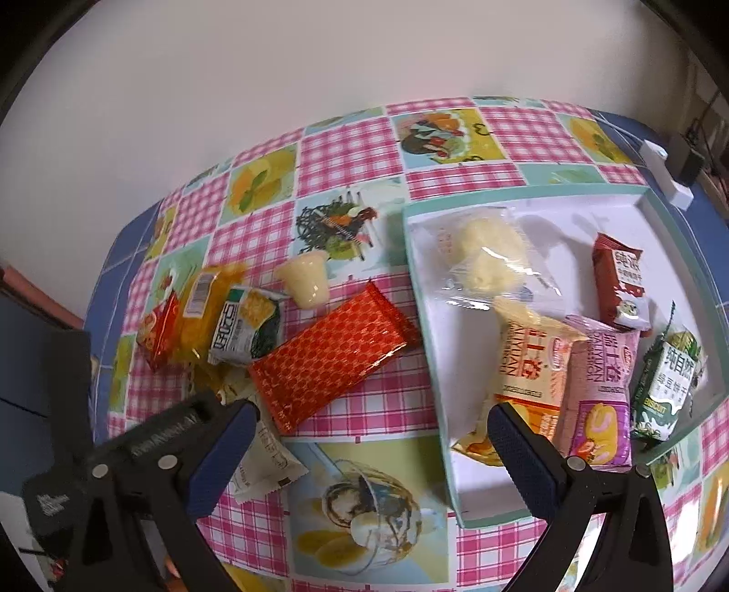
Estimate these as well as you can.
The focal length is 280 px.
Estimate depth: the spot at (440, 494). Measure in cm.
15.3

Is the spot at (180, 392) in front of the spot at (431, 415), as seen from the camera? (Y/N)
N

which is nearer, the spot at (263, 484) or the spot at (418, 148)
spot at (263, 484)

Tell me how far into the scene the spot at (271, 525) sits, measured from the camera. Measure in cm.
16.5

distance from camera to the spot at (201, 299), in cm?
21.5

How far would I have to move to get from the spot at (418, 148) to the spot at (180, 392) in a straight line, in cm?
36.9

